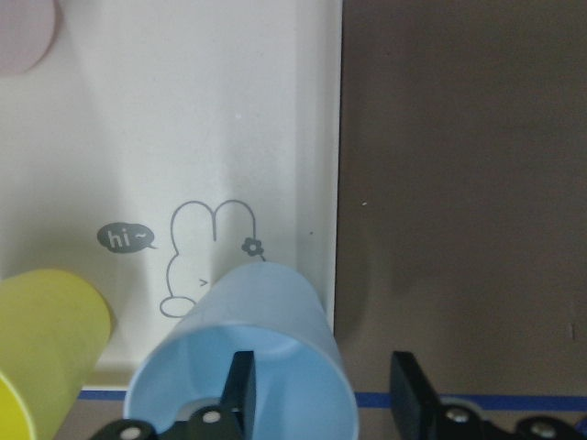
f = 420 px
The distance from the camera to pixel column 419, row 130 comes out to 19.5 cm.
From where the picture was taken, pixel column 478, row 394 is about 23.2 cm away.
Judging by eye, pixel column 7, row 46 is 17.7 cm from the camera.
From where the picture was taken, pixel column 29, row 280 is about 19.6 cm away.
The distance separating pixel column 419, row 130 and pixel column 449, row 47 is roughly 3.7 cm.
Pixel column 449, row 47 sits 18.5 cm from the camera.
